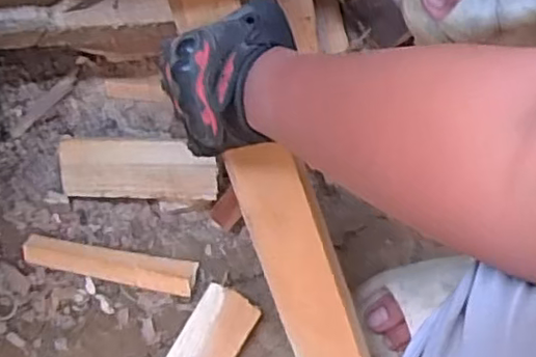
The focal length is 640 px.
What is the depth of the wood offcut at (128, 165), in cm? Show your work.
Opposite edges: (60, 166), (218, 171)
True span ≈ 16.3 cm
Apparent span = √((218 − 60)² + (171 − 166)²) = 158 px
Distance = focal length × true span / apparent span = 640 × 16.3 / 158 = 66.0 cm
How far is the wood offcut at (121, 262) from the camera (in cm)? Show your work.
Opposite edges: (22, 251), (196, 280)
True span ≈ 18.2 cm
Apparent span = √((196 − 22)² + (280 − 251)²) = 176 px
Distance = focal length × true span / apparent span = 640 × 18.2 / 176 = 66.2 cm
